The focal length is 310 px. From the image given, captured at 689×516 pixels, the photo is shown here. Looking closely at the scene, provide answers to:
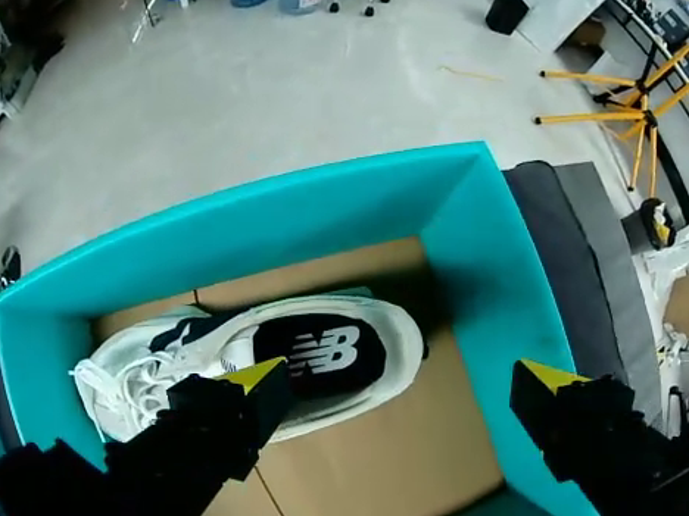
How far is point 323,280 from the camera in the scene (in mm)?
262

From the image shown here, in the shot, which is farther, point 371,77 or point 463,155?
point 371,77

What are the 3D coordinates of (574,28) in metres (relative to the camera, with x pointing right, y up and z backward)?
(1.515, 1.653, -1.255)

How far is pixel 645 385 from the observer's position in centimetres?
24.8

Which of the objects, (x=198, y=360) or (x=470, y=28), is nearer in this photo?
(x=198, y=360)

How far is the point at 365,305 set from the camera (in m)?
0.16

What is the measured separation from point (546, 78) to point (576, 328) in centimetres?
196.9

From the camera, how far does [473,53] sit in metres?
1.40

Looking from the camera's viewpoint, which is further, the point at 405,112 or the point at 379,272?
the point at 405,112

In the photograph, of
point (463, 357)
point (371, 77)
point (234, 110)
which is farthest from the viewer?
point (371, 77)

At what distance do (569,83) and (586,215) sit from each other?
2.00 meters

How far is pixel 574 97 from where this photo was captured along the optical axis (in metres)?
1.41

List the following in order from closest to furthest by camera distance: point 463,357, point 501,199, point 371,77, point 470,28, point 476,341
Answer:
1. point 501,199
2. point 476,341
3. point 463,357
4. point 371,77
5. point 470,28

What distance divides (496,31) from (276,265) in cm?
225.1

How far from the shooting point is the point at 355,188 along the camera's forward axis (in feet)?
0.52

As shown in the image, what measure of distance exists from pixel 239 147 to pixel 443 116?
906 mm

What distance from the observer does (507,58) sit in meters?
1.43

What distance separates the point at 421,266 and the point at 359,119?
111.5 cm

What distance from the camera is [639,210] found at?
3.222ft

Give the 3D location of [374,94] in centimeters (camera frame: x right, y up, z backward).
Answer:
(11.1, 73.7, -125.7)

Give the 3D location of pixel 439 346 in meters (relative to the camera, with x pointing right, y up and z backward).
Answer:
(0.081, -0.078, -0.253)

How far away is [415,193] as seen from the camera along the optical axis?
18.4cm

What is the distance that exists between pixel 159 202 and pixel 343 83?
951 millimetres
